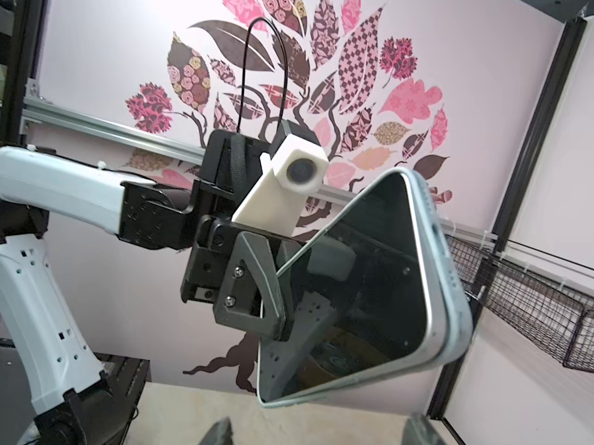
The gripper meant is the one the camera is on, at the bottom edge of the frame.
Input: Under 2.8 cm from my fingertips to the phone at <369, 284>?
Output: no
